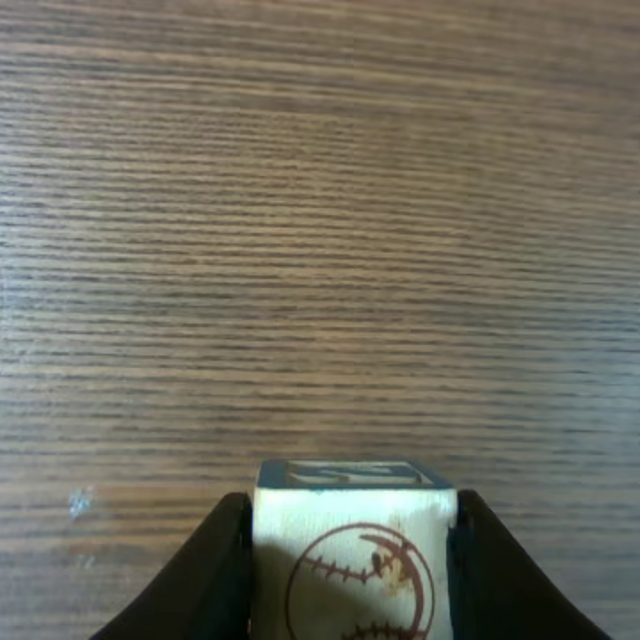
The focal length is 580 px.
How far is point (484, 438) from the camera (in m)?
0.14
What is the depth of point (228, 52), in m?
0.13
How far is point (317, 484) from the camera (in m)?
0.09
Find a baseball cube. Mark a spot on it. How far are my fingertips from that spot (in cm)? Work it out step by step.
Where the fingertips would meet: pixel (349, 526), depth ≈ 9.5 cm
Baseball cube: pixel (356, 516), depth ≈ 8.0 cm
Ahead = object depth − fingertip depth = 8.0 − 9.5 = -1.5 cm
Right of the fingertips ≈ 0.1 cm
Down from the fingertips ≈ -0.7 cm
Total distance = √(ahead² + right² + down²) = √((-1.5)² + 0.1² + (-0.7)²) = 1.7 cm
